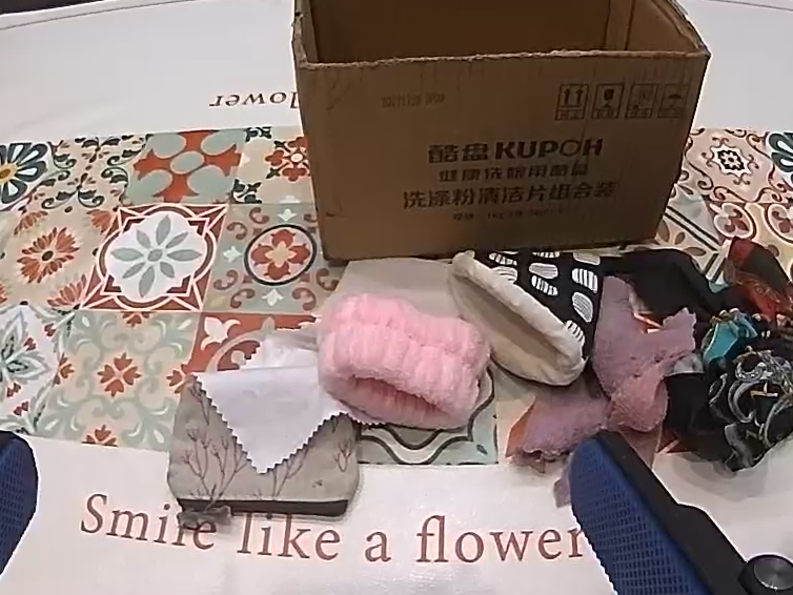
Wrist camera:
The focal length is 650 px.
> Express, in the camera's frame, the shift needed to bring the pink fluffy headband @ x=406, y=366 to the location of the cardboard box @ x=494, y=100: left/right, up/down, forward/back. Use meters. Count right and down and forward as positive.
(0.049, -0.137, 0.007)
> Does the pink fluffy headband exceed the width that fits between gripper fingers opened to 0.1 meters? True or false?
false
